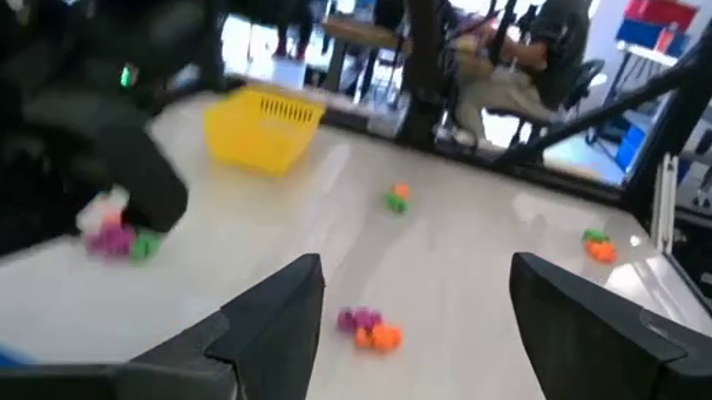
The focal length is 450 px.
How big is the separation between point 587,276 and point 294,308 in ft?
1.700

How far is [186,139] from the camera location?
595mm

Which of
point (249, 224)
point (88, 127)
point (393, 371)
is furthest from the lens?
point (249, 224)

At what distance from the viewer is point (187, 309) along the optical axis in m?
0.339

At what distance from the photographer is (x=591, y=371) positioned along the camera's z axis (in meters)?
0.072

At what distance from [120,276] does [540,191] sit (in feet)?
2.016

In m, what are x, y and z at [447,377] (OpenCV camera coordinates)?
(0.069, 0.134, 0.334)

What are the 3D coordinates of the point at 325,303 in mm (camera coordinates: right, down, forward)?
(-26, 87, 379)

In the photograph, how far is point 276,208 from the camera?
496 millimetres

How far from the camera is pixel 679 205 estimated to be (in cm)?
71.1

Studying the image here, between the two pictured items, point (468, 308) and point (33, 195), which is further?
point (468, 308)

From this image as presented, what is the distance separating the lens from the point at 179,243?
1.323 ft

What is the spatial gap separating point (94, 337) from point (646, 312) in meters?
0.326

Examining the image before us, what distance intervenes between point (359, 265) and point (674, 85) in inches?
20.36

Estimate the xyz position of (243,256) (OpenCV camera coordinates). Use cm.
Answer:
(-10.1, 5.1, 41.0)

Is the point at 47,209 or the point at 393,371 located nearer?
the point at 47,209

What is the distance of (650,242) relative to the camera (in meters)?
0.626

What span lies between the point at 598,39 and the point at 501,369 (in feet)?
13.020

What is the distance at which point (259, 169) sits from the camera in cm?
55.3

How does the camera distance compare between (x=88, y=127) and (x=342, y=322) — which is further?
(x=342, y=322)

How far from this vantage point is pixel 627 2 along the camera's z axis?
11.181 ft

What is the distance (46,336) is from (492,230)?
46.4cm

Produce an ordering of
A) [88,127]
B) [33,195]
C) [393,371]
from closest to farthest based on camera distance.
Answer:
[88,127], [33,195], [393,371]
